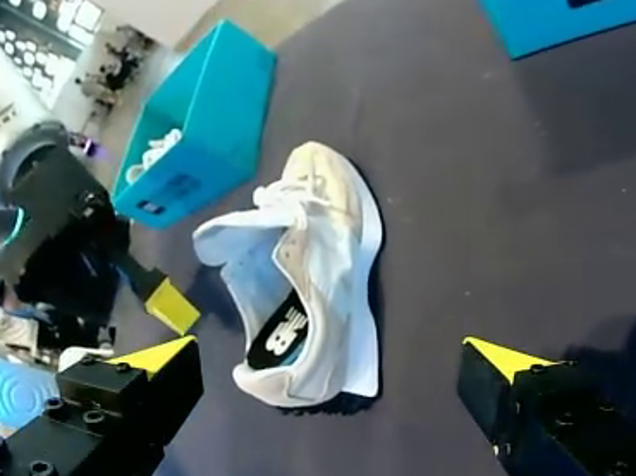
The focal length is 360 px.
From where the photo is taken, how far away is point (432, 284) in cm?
30.7

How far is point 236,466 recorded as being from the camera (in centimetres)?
40.2

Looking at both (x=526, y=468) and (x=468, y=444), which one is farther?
(x=468, y=444)

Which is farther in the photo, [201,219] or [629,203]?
[201,219]

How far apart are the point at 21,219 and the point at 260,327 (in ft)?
0.751

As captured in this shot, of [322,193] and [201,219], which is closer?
[322,193]

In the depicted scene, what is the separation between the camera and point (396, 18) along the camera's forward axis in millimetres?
450

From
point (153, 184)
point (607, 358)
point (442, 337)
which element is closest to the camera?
point (607, 358)

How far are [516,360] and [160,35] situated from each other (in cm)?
669.1

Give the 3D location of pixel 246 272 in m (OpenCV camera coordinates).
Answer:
(-0.067, 0.033, 0.334)

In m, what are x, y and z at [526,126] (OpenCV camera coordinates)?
(0.190, -0.099, 0.279)

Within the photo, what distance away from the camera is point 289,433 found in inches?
14.25

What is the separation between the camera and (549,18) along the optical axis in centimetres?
23.9

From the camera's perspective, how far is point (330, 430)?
0.328 meters

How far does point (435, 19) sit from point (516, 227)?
308mm

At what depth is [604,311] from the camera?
197 millimetres

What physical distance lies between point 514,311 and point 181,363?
24.7 centimetres

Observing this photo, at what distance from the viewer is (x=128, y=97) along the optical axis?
19.474 ft

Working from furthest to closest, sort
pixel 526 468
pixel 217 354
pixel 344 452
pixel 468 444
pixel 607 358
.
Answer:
pixel 217 354 → pixel 344 452 → pixel 468 444 → pixel 607 358 → pixel 526 468

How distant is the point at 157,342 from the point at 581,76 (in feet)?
2.564

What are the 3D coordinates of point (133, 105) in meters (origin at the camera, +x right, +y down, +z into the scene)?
(-3.182, -2.196, 5.301)

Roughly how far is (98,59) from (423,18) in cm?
790.9

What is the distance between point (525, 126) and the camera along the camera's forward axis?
11.02 inches
